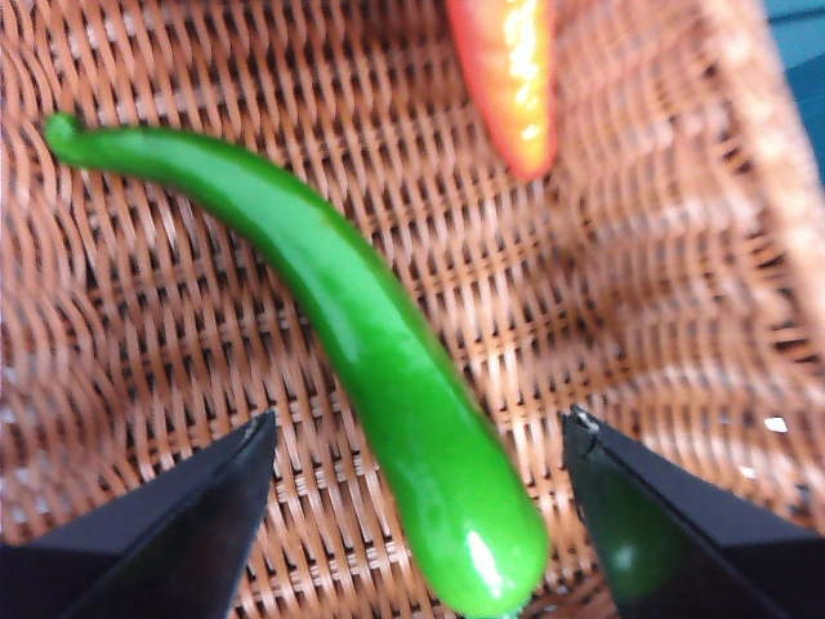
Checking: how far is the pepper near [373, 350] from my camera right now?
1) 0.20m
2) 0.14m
2
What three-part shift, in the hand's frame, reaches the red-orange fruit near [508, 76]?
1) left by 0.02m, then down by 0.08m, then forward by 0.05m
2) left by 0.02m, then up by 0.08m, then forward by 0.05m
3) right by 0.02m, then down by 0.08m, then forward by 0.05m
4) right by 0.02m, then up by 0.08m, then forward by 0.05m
4
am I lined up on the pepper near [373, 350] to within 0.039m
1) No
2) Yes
2
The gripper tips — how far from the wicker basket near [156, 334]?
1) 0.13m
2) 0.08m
2
